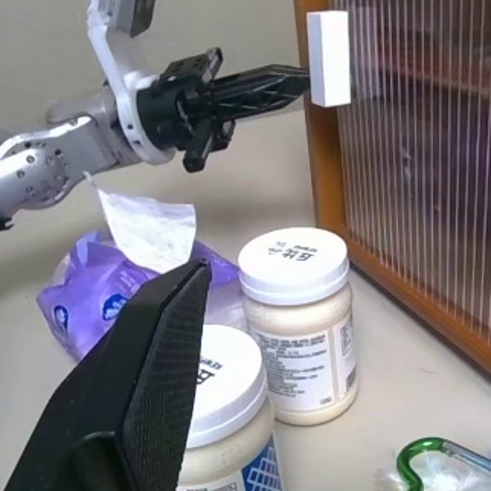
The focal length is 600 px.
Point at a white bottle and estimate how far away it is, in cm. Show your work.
Position in the image: (292, 267)
Edges: (289, 229), (311, 425)
Size in pixels = √((311 − 289)² + (425 − 229)²) = 197 px
Real size ≈ 9.7 cm
Distance = focal length × real size ÷ size in pixels = 600 × 9.7 ÷ 197 = 29.5 cm
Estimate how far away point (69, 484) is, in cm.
6.4
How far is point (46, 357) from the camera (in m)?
0.361
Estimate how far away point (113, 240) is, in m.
0.348
